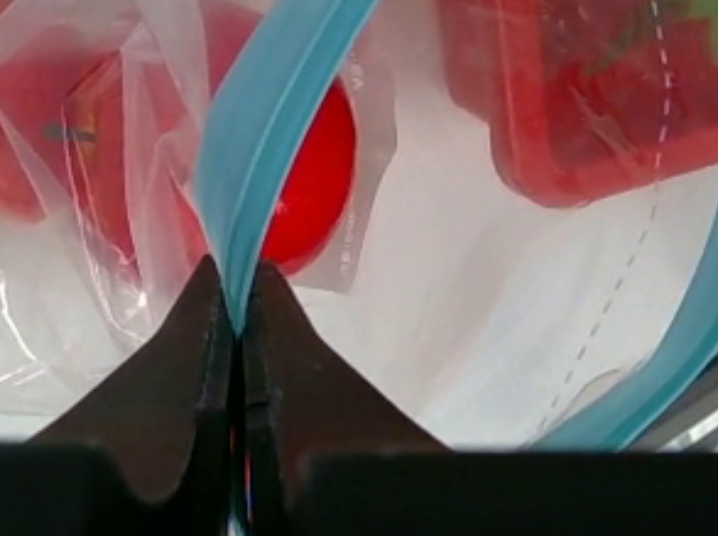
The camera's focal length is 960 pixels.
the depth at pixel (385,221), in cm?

36.9 centimeters.

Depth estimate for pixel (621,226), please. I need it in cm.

41.0 centimeters.

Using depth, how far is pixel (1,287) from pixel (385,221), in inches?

5.6 inches.

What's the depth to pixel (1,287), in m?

0.323 meters.

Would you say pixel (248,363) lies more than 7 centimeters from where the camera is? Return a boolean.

True

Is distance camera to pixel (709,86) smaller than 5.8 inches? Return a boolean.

False

